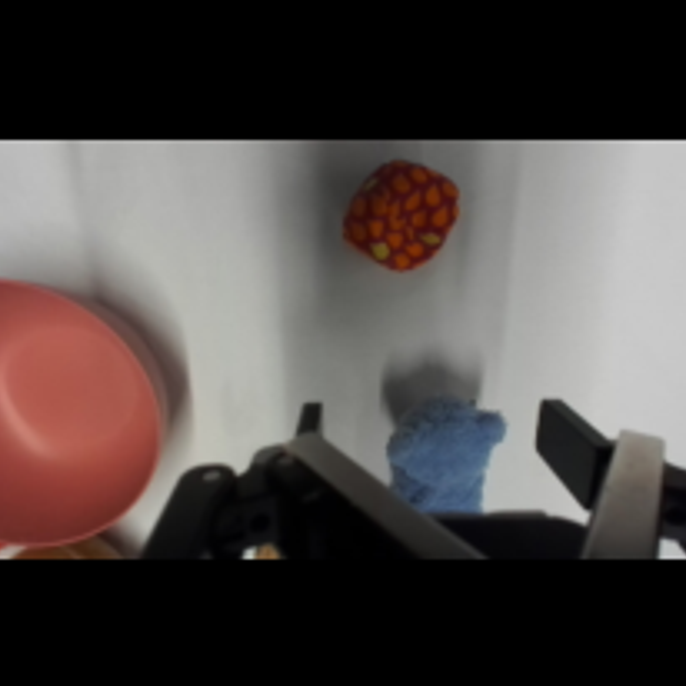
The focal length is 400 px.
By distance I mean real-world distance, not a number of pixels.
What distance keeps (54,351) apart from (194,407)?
0.335 feet

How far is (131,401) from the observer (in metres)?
0.297

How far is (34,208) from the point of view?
27.0 centimetres

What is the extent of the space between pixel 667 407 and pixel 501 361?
0.147 m

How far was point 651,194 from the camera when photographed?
28.3cm

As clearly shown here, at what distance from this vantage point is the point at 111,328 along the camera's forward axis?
23.1 centimetres

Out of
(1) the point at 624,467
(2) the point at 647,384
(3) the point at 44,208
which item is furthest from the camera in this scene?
(2) the point at 647,384

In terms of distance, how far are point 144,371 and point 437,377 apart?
20.0cm

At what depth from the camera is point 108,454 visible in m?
0.299

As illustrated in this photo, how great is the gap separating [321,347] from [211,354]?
8.0 centimetres

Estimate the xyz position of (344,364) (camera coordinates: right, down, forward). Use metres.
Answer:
(0.001, 0.016, 0.300)

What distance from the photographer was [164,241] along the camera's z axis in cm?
27.7

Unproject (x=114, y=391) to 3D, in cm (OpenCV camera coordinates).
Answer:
(-16.6, 3.5, 29.5)

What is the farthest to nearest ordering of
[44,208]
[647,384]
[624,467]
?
[647,384], [44,208], [624,467]

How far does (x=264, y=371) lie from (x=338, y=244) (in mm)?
106

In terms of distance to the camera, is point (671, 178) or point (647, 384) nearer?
point (671, 178)

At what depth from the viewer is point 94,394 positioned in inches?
11.61

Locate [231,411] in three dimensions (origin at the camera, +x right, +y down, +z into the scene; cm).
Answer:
(-8.4, 5.2, 30.4)

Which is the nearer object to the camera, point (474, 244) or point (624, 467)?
point (624, 467)

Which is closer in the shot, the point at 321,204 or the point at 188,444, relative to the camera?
the point at 321,204

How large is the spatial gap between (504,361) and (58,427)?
0.336 m

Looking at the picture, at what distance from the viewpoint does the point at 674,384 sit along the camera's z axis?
313 mm

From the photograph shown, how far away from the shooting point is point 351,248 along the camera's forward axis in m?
0.283
